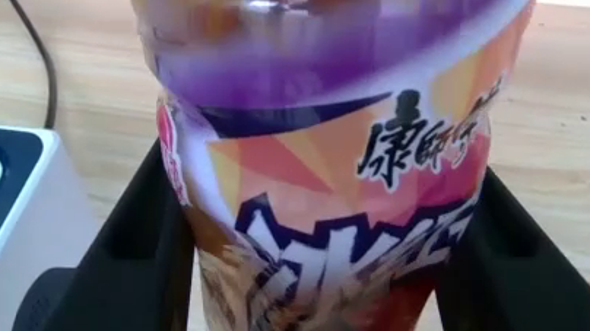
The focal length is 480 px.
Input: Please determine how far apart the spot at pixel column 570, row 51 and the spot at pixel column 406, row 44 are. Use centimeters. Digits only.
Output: 35.6
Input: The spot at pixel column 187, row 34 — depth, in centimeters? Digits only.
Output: 6.3
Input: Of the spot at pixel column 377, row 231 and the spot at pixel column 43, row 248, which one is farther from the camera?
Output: spot at pixel column 43, row 248
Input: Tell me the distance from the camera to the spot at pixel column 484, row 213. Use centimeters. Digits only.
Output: 9.4
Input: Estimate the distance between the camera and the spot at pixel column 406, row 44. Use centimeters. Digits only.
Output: 6.1
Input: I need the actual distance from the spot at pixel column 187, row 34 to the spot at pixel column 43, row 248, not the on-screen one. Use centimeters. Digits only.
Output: 14.2
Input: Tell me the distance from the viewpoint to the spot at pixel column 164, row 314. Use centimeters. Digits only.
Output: 7.5
